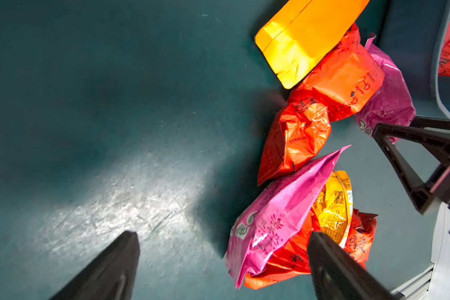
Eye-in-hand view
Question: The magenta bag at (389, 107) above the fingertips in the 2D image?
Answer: Yes.

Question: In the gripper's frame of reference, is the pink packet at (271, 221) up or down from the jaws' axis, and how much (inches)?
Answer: It's 1.4 in down in the gripper's frame.

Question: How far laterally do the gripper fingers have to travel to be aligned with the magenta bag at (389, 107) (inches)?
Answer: It's 6.7 in right.

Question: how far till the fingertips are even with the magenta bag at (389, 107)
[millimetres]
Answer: Approximately 139 mm.

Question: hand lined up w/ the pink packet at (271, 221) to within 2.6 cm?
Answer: no

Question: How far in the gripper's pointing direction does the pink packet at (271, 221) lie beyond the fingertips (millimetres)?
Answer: Around 44 mm to go.

